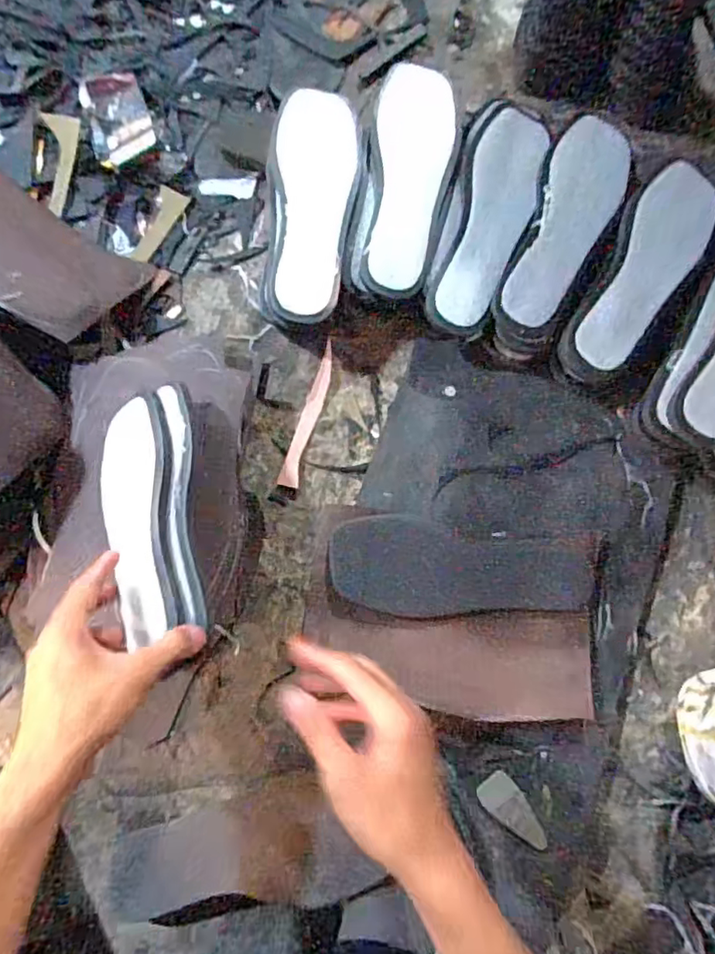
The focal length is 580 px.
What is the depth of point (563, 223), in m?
0.560
